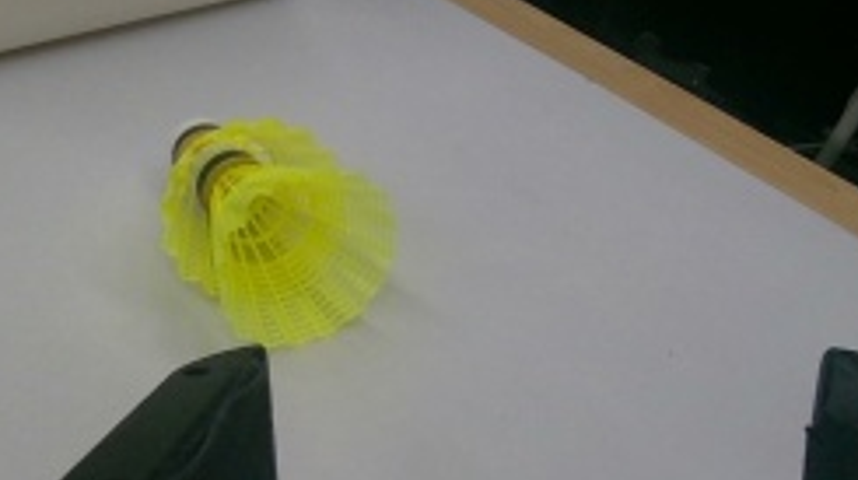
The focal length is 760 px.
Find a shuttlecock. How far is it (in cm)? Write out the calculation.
Position in the image: (278, 229)
Edges: (213, 299), (331, 151)
Apparent span = √((331 − 213)² + (299 − 151)²) = 189 px
Actual span ≈ 6.4 cm
Depth = focal length × actual span ÷ apparent span = 760 × 6.4 ÷ 189 = 25.7 cm
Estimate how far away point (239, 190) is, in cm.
24.5
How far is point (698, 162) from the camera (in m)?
0.416
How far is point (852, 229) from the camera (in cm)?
44.0
